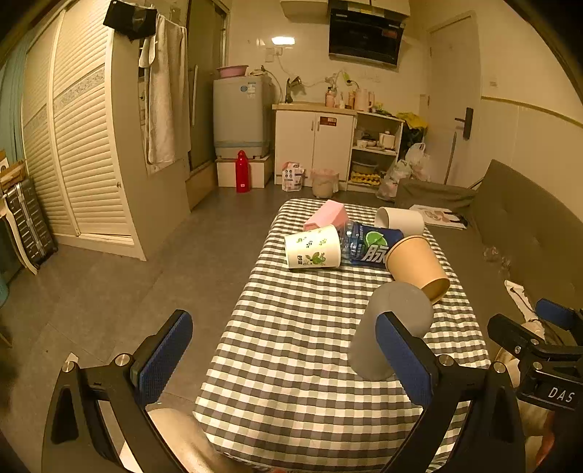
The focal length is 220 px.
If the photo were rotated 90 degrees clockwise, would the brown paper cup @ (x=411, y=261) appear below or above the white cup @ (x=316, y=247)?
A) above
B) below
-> B)
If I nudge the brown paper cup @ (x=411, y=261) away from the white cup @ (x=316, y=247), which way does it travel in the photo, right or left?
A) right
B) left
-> A)
